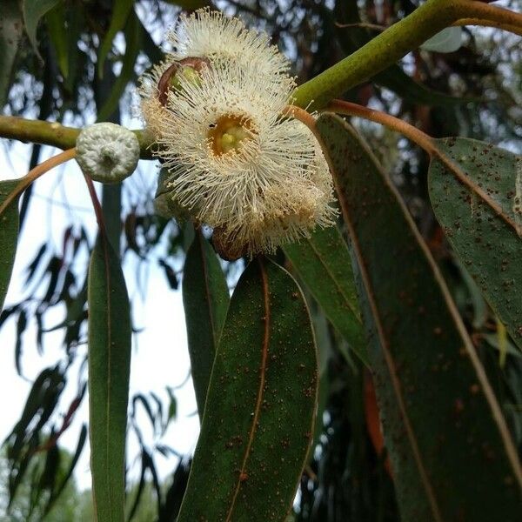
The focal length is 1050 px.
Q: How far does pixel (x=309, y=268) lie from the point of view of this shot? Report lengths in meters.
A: Estimated at 0.317 meters.
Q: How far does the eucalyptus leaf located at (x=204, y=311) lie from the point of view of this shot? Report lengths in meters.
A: Estimated at 0.304 meters.
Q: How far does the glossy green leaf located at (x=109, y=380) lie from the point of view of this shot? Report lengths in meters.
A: Estimated at 0.279 meters.
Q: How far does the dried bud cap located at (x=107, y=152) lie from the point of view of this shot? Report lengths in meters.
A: Estimated at 0.253 meters.
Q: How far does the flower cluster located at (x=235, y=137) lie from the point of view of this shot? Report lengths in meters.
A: Estimated at 0.273 meters.
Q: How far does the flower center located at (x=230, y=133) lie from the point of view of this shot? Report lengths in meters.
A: Estimated at 0.273 meters.
